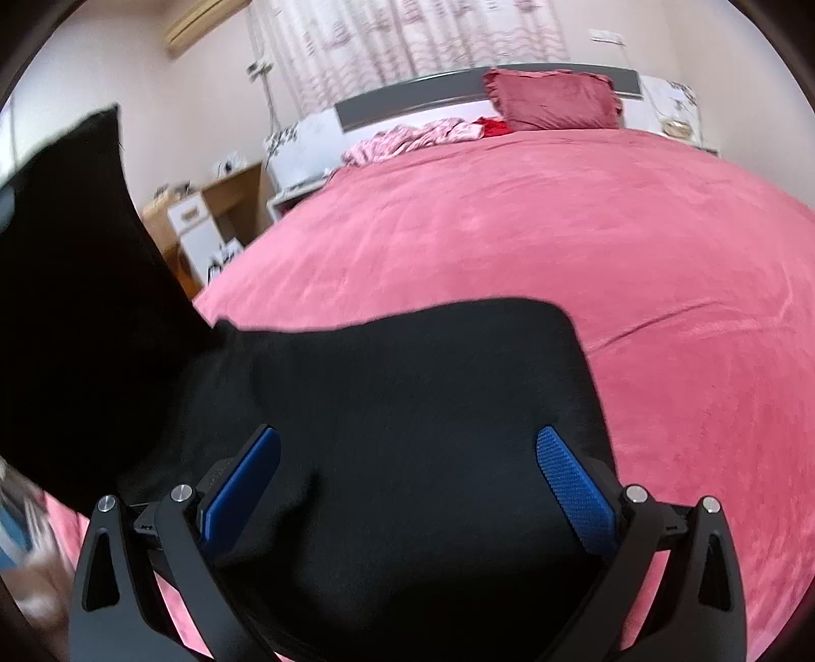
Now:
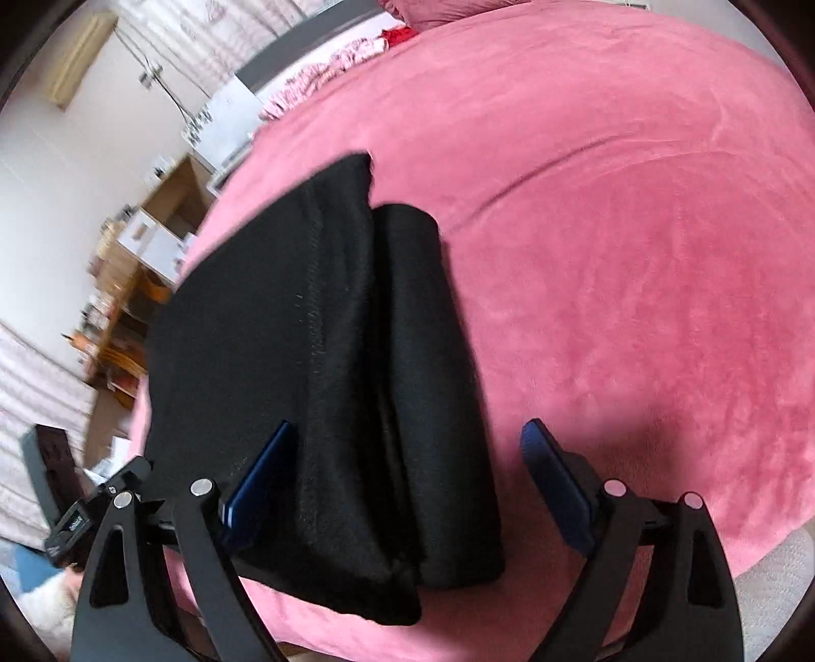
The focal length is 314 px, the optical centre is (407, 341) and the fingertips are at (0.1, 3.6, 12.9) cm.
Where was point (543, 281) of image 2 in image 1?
[663, 426]
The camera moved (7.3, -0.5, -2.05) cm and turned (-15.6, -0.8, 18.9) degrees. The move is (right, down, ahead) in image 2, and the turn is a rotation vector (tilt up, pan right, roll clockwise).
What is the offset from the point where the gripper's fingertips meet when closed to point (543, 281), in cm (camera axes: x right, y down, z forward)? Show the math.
Same point in image 1: (663, 426)
Lens distortion: too large to triangulate
Depth by eye ~ 14.0 cm
Right of the camera ~ 6.5 cm
Down from the camera ~ -2.9 cm
Offset = (right, down, depth) - fingertips = (6.5, -2.9, 14.0) - (0.1, 3.6, 12.9) = (6.4, -6.5, 1.1) cm
Between the fingers? no
